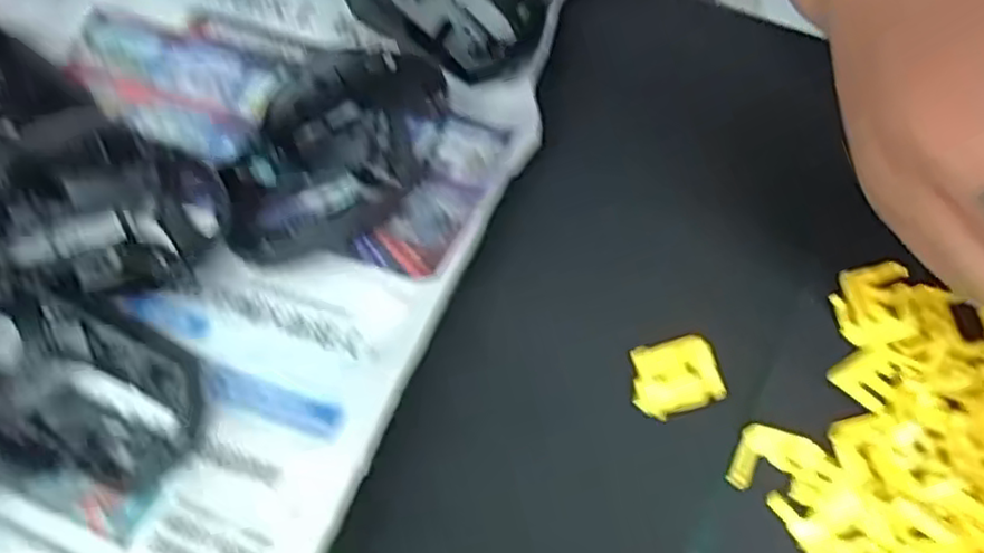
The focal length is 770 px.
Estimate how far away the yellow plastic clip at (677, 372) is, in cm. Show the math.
Opposite edges: (632, 392), (718, 363)
True span ≈ 3.7 cm
Span in pixels = √((718 - 632)² + (392 - 363)²) = 91 px
Depth = focal length × true span / span in pixels = 770 × 3.7 / 91 = 31.3 cm
